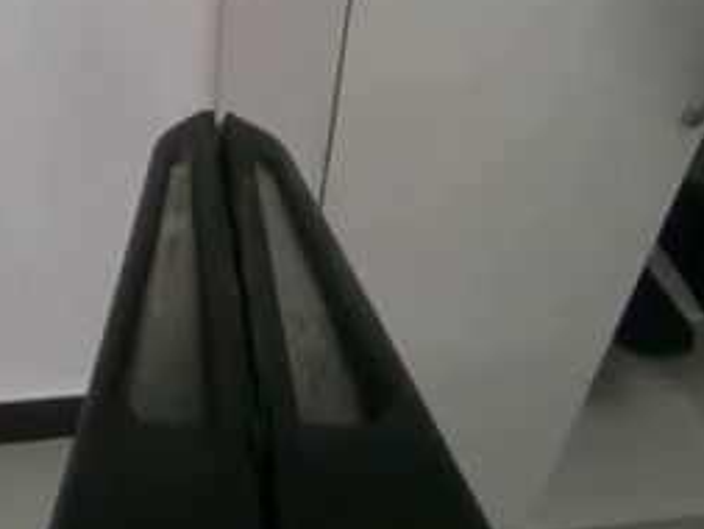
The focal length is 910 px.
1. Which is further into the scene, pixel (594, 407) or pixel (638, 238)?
pixel (594, 407)
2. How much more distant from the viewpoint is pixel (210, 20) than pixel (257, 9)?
128 mm
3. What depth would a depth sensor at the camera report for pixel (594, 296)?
660 mm
